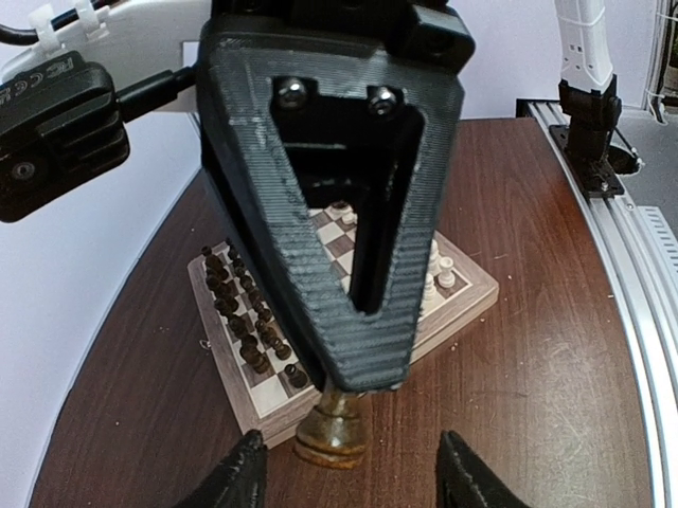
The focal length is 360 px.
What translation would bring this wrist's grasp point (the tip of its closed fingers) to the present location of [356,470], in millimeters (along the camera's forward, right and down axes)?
(180, 5, 125)

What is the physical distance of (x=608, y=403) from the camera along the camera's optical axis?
0.25m

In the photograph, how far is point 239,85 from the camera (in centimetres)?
6.5

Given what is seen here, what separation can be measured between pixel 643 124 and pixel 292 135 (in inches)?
30.06

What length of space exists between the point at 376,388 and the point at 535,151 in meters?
0.57

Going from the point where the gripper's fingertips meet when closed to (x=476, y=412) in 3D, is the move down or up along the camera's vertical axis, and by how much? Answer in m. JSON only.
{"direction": "down", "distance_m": 0.078}

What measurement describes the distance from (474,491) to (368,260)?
5.9cm

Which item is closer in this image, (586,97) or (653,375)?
(653,375)

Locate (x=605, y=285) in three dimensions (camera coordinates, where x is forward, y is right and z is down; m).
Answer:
(0.325, 0.284, 0.024)

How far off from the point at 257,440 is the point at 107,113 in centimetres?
9.4

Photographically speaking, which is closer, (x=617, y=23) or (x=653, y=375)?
(x=653, y=375)

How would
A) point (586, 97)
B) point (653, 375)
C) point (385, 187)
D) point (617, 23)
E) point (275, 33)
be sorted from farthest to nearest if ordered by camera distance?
point (617, 23) > point (586, 97) > point (653, 375) > point (385, 187) > point (275, 33)

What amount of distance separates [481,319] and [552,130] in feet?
1.32

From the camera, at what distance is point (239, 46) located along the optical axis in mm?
65

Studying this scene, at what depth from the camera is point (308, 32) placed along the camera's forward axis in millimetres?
71

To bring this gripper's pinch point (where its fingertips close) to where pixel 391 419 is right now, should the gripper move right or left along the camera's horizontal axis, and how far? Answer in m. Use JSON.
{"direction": "right", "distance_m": 0.037}

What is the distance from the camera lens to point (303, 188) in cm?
10.1

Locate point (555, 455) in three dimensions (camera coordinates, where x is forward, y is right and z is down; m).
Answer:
(0.236, 0.174, 0.161)

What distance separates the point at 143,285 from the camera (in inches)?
19.99

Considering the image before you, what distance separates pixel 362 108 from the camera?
0.253 feet

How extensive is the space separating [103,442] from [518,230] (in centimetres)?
58.3

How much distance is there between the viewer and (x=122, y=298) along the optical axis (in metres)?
0.50

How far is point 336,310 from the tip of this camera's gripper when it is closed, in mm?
50

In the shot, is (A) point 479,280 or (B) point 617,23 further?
(B) point 617,23

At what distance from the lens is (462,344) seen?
0.33m

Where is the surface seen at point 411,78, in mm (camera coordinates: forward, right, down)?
(79, 15, -46)

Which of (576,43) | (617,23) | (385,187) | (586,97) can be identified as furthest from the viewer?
(617,23)
